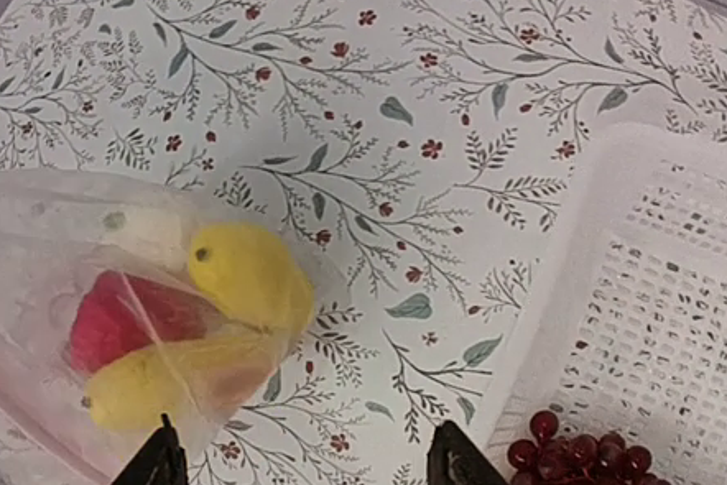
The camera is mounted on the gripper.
Operator: Viewed in portrait after an anticlockwise quarter-turn, does the basket seen at (668,334) lie toward the top or bottom?
Robot: Top
Operator: Would a gripper starting at the right edge of the image have less or more risk of hitting the basket seen at (668,334) than one at the left edge?
Robot: More
